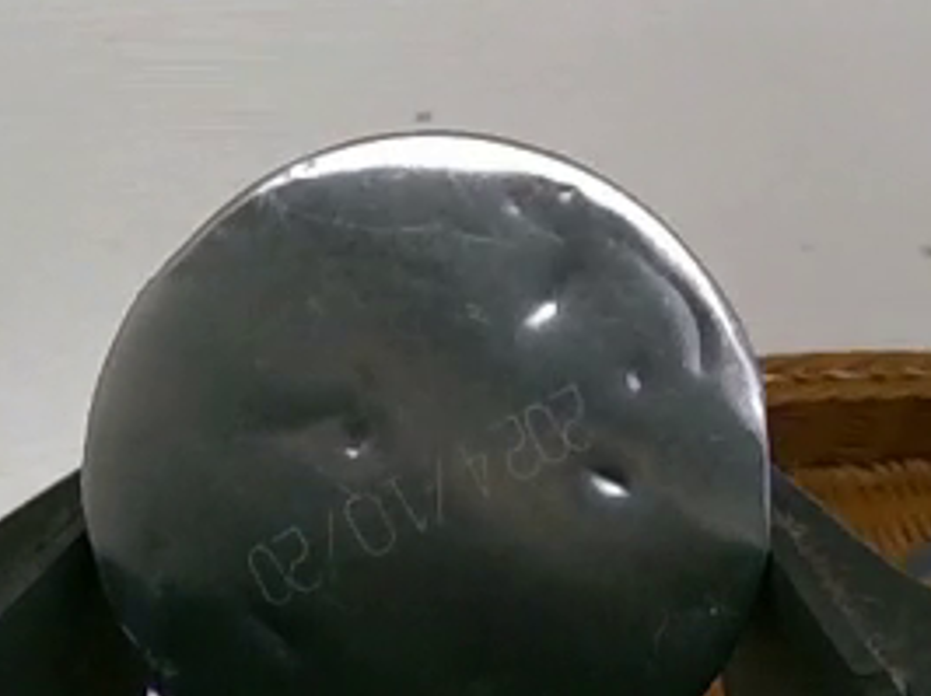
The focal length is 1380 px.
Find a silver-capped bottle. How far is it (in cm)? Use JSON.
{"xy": [421, 473], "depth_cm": 11.3}
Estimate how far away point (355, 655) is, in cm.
11.3
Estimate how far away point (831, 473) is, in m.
0.50
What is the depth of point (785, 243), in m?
0.55
